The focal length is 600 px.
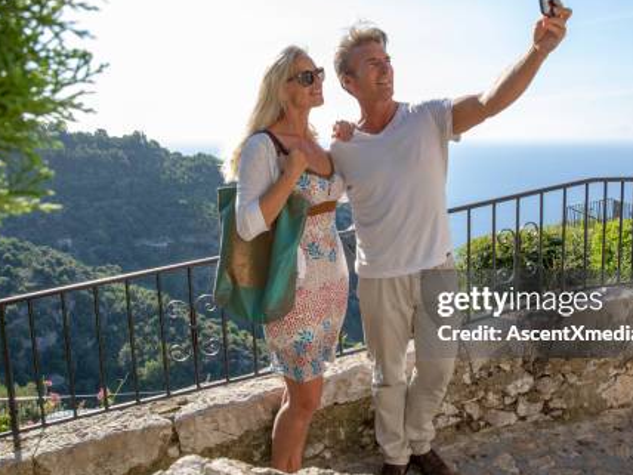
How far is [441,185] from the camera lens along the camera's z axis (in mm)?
2901

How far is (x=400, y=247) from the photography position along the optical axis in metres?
2.87

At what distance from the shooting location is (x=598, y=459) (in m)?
3.65

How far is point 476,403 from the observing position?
3.97 meters

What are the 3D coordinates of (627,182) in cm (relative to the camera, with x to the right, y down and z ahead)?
(242, -43, 457)

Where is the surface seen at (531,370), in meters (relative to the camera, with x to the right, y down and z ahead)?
(1.45, 0.89, 4.04)

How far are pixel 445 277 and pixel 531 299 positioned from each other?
61.4 inches

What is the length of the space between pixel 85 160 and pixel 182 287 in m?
16.9

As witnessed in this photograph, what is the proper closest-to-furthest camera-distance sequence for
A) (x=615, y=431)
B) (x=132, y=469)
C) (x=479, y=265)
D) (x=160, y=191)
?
(x=132, y=469) < (x=615, y=431) < (x=479, y=265) < (x=160, y=191)

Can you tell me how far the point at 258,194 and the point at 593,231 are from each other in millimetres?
9993

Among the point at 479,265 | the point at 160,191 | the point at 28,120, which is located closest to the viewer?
the point at 28,120

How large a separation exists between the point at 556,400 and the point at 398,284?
1881 mm

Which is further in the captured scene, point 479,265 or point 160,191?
point 160,191

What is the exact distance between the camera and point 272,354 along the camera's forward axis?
2784mm

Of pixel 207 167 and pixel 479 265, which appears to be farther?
pixel 207 167

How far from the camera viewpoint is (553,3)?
2.44 m

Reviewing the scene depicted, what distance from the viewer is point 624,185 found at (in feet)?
14.9

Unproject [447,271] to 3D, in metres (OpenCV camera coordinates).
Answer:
(0.66, 0.17, 2.99)

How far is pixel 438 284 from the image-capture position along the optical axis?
2.99 metres

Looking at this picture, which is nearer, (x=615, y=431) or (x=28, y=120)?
(x=28, y=120)

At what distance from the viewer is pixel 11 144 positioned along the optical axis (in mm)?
975

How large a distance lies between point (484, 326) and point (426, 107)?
69.5 inches

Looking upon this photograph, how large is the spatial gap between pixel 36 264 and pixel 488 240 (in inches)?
1109
